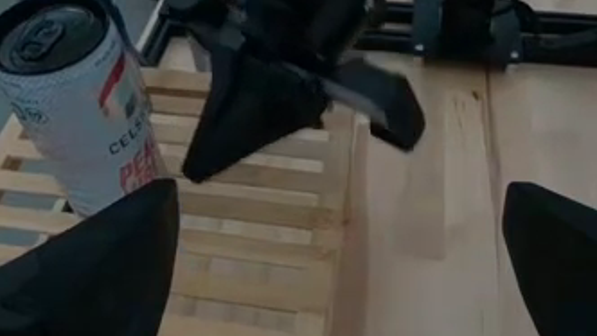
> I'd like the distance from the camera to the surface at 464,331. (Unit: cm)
49.6 centimeters
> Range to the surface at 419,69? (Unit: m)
0.682 meters
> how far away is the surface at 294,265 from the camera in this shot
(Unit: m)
0.351 meters
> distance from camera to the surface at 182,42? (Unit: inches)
28.4 inches
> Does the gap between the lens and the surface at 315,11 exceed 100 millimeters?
Yes
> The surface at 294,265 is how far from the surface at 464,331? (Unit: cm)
21.7 centimeters
